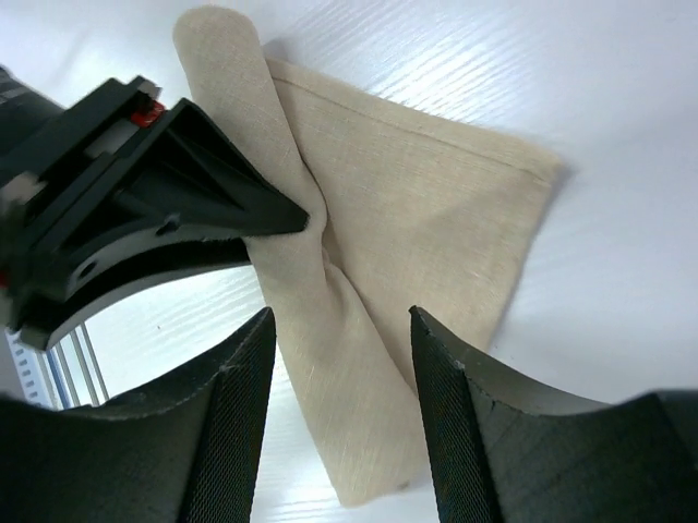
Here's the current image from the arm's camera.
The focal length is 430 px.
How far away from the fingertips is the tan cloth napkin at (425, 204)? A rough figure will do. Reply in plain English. The gap from the gripper tips to the tan cloth napkin is around 0.08 metres.
